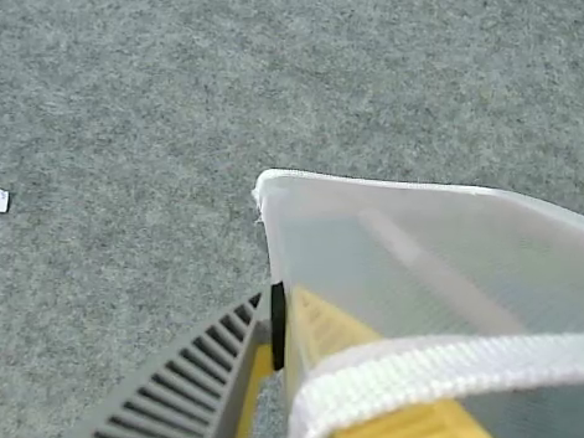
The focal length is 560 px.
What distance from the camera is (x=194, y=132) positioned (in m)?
0.306

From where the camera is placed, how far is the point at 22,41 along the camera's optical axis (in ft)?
1.073

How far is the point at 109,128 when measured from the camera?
309mm

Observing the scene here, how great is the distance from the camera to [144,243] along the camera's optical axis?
0.289m

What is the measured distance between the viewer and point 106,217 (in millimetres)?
294

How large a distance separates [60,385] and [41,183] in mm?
104

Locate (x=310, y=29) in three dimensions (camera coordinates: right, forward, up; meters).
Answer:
(0.011, 0.324, 0.109)

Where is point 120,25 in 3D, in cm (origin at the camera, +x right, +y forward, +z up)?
(-9.8, 32.8, 11.1)

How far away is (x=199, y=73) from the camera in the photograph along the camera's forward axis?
1.039 ft

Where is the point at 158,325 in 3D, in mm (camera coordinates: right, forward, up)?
(-65, 277, -52)

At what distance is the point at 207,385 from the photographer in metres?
0.099

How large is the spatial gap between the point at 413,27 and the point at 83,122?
0.633 ft

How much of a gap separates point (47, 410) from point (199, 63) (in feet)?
0.635

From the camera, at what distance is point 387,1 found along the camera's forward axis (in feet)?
1.081

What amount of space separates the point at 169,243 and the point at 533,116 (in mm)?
208

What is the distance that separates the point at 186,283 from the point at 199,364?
181 millimetres

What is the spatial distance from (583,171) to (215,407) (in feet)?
0.876

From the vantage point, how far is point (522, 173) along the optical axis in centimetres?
29.4
